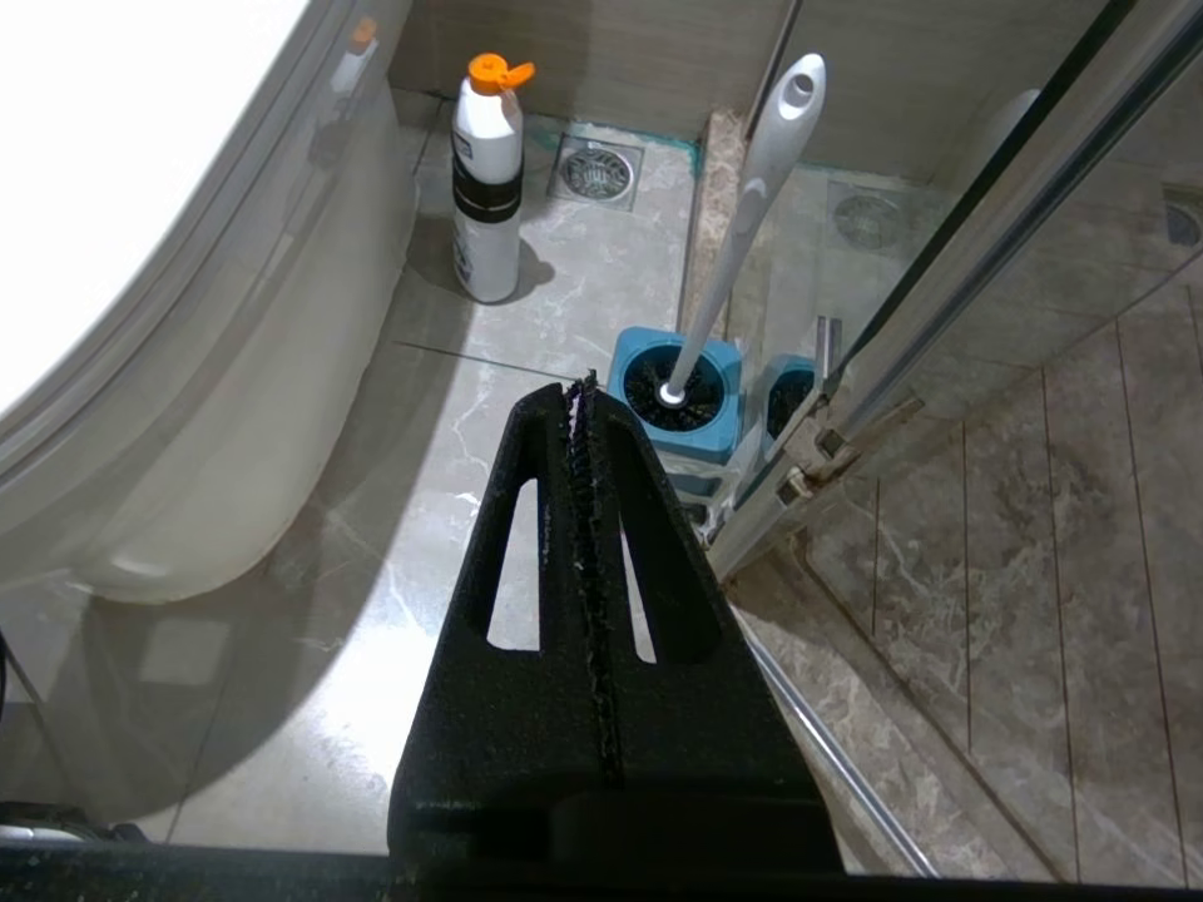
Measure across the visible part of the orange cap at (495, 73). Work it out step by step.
Real span ≈ 5.0 cm
Edge pixels: (469, 73), (534, 73)
Span in the image = 534 − 469 = 65 px
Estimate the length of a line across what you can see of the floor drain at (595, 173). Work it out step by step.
Real span ≈ 7.5 cm
Edge pixels: (562, 173), (630, 173)
Span in the image = 630 − 562 = 68 px
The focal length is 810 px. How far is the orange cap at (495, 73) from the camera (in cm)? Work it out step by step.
Distance = focal length × real span / span in the image = 810 × 5.0 / 65 = 62.3 cm
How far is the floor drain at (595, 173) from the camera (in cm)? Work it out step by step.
Distance = focal length × real span / span in the image = 810 × 7.5 / 68 = 89.3 cm
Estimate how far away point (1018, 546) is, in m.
0.662
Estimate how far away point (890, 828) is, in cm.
55.3
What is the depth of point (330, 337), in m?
0.705
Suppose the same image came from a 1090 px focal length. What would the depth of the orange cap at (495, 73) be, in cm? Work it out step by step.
Distance = focal length × real span / span in the image = 1090 × 5.0 / 65 = 83.8 cm
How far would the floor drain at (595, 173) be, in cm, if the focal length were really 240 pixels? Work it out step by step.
Distance = focal length × real span / span in the image = 240 × 7.5 / 68 = 26.5 cm
